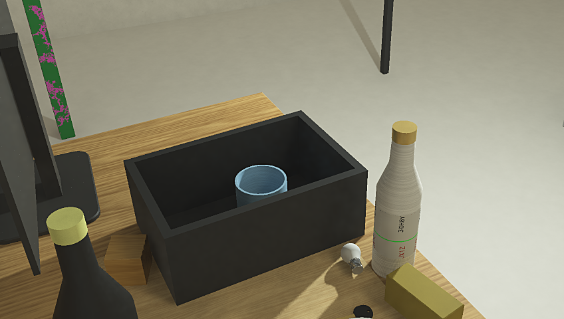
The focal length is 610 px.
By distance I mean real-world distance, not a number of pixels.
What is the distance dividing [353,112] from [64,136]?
4.440 feet

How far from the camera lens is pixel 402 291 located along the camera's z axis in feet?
2.556

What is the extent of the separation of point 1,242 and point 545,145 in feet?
7.600

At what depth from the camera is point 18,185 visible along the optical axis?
757 mm

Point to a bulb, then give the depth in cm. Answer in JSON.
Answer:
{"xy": [352, 257], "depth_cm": 86.0}

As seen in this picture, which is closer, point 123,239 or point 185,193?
point 123,239

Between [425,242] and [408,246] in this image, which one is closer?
[408,246]

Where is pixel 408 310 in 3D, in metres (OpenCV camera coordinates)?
(0.161, 0.193, 0.783)

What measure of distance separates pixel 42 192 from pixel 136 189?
0.267 meters

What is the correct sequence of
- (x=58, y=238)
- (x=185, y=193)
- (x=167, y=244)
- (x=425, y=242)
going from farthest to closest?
(x=425, y=242)
(x=185, y=193)
(x=167, y=244)
(x=58, y=238)

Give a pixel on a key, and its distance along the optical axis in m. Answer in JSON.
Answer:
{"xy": [360, 312], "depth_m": 0.803}

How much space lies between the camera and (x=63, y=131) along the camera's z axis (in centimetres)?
280.2

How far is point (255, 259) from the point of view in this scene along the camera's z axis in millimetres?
852

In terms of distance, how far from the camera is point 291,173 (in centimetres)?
105.8

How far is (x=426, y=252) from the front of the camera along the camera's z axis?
6.936 ft

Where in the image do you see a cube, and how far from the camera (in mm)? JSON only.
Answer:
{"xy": [129, 259], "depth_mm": 834}

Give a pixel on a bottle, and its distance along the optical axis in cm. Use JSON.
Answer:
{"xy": [397, 204], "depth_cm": 77.9}

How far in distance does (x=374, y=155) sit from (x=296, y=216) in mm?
1821

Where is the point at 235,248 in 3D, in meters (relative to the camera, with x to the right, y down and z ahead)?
(-0.063, 0.119, 0.823)

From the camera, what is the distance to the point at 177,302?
82.5cm

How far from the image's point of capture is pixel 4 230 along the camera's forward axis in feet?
3.144
